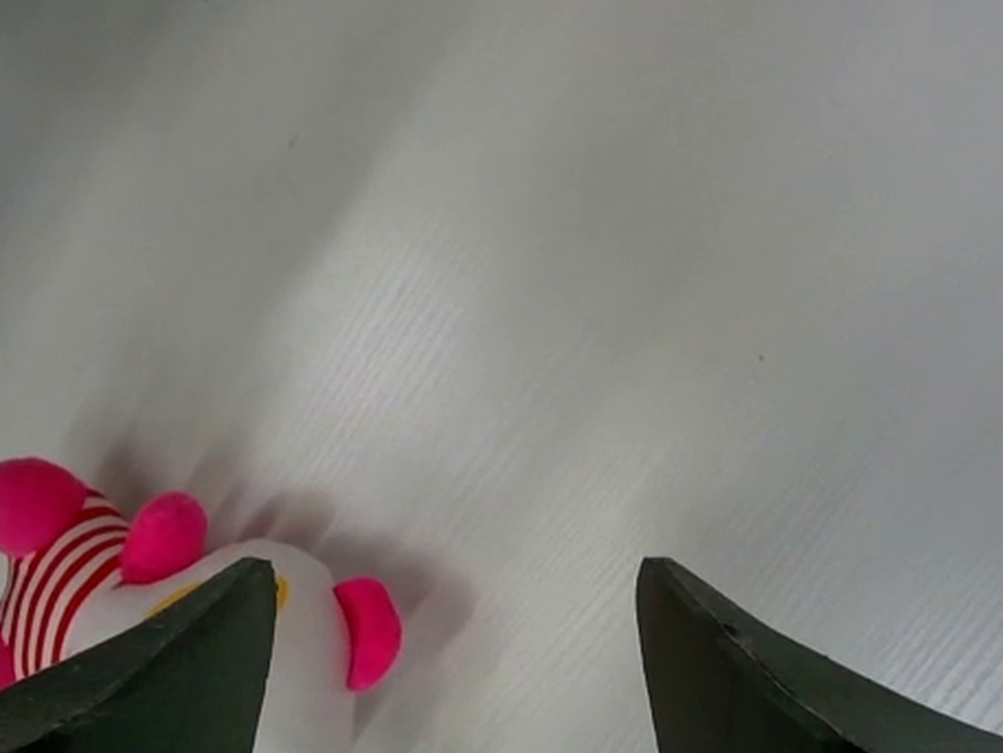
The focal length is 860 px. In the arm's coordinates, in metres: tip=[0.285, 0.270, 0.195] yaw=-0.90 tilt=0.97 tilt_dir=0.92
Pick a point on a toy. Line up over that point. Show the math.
Toy: pixel (93, 571)
Spot straight below the gripper: (628, 537)
Error right in the picture: about -0.200 m
Error up in the picture: about -0.015 m
Picture right, in the arm's axes = (cos(yaw), sin(yaw)) = (cos(-0.90), sin(-0.90)) = (0.622, -0.783)
Picture up, in the arm's axes = (-sin(yaw), cos(yaw)) = (0.783, 0.622)
Move = error right * picture right + error up * picture up = -0.200 * (0.622, -0.783) + (-0.015) * (0.783, 0.622) = (-0.136, 0.147) m
Target = tip + move = (0.285, 0.270) + (-0.136, 0.147) = (0.149, 0.417) m
Length of the move = sqrt((-0.136)^2 + 0.147^2) = 0.200 m
Lined up to begin with (within 0.02 m)? 0.200 >= 0.02, so no
